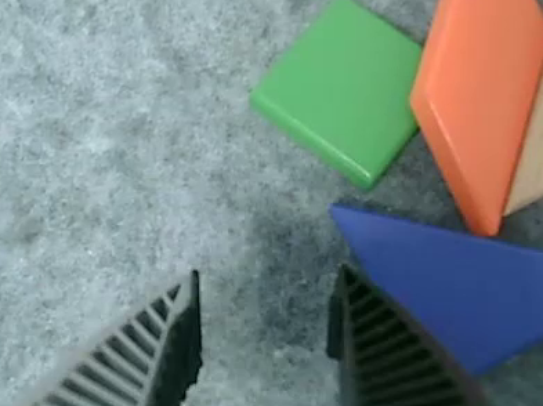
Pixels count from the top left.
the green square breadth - 3.3 cm
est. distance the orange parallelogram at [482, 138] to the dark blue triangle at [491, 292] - 3.0 cm
